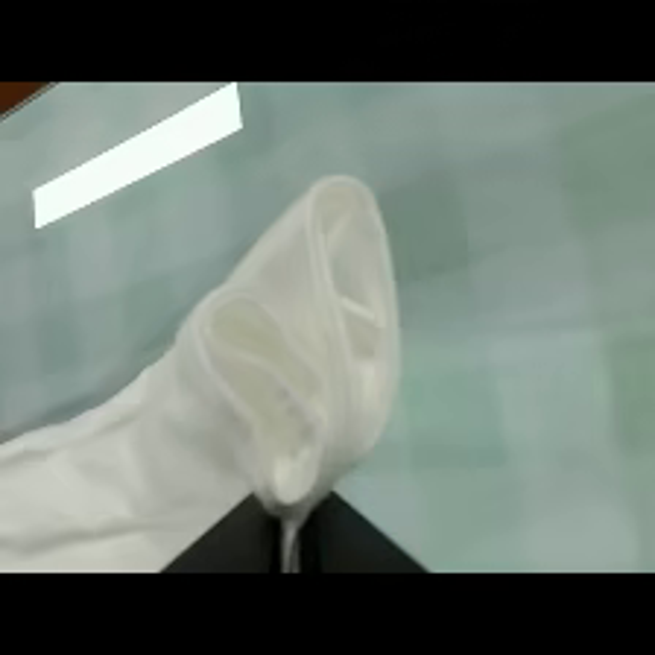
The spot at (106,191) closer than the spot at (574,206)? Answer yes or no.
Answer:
no
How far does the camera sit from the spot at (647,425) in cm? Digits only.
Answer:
22.0
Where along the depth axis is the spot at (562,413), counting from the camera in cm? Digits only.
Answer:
23.4
